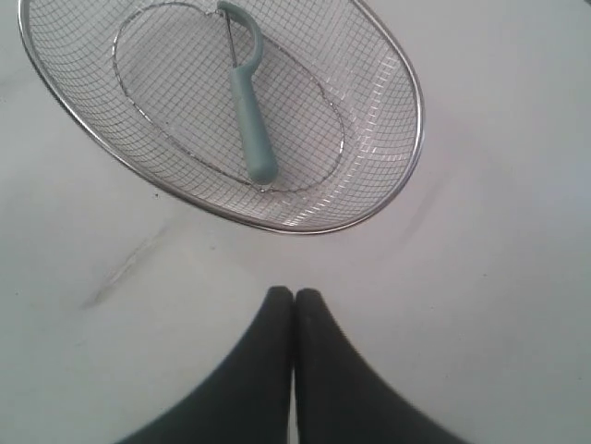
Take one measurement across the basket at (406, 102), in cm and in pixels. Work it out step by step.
Real size ≈ 24.1 cm
Edge pixels: (71, 117), (421, 117)
Apparent size = 421 − 71 = 350 px
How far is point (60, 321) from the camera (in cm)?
32.9
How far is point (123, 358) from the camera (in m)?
0.33
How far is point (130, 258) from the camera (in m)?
0.35
